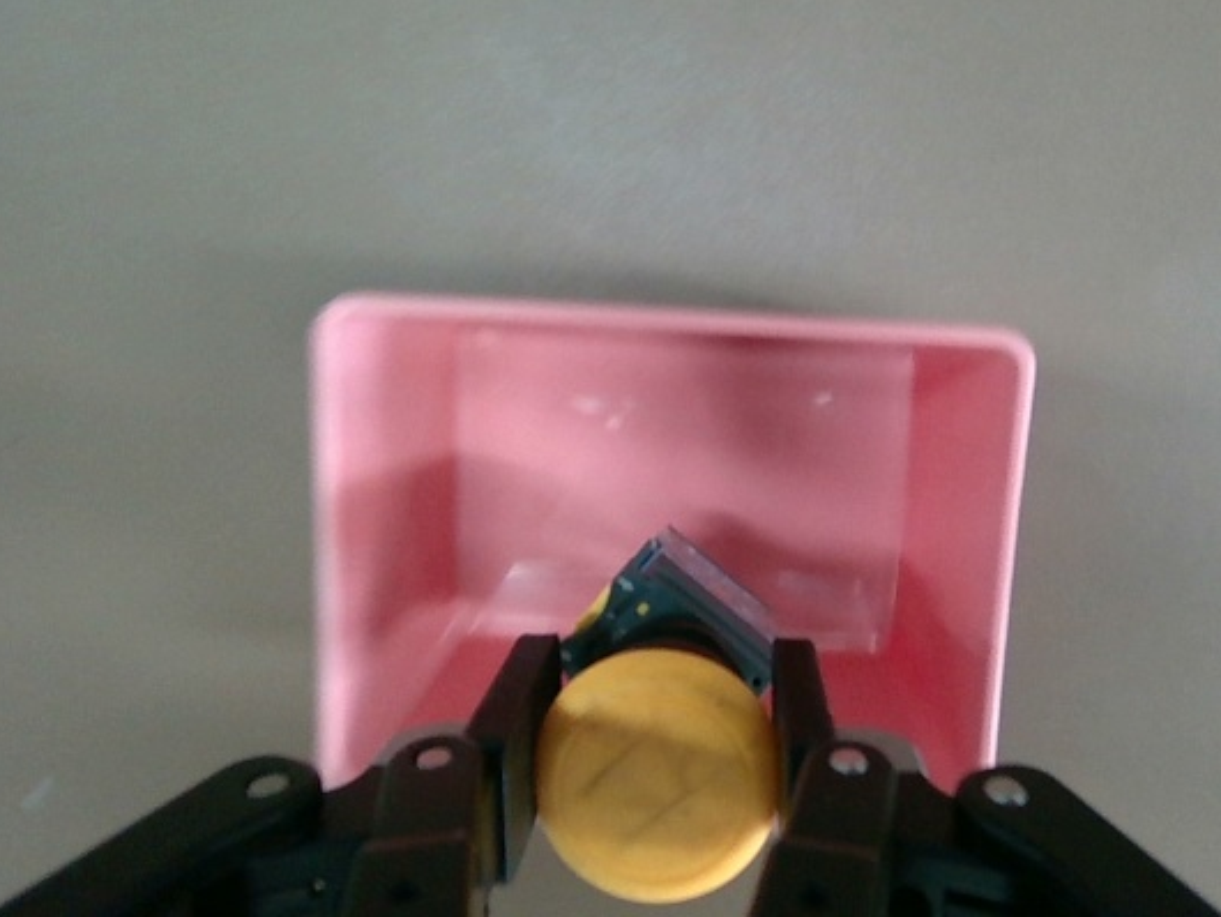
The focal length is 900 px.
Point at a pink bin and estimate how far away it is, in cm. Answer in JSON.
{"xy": [505, 443], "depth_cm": 24.7}
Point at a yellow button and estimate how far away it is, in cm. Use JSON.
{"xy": [655, 768], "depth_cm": 13.2}
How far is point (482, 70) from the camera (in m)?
0.23
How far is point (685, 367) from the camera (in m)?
0.24
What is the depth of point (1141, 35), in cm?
23.7
